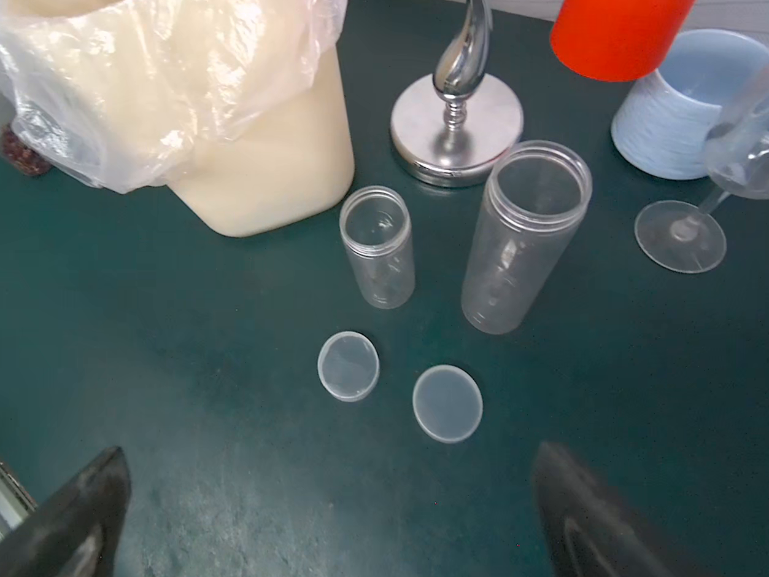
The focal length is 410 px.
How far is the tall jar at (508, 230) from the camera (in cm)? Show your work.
Actual span ~ 5.6 cm
Edges: (479, 216), (559, 256)
Span in the image = sqrt((559 - 479)**2 + (256 - 216)**2) = 89 px
Distance from the camera = focal length * actual span / span in the image = 410 * 5.6 / 89 = 25.8 cm
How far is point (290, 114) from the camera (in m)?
0.33
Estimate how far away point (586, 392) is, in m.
0.34
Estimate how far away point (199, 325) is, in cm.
43.0
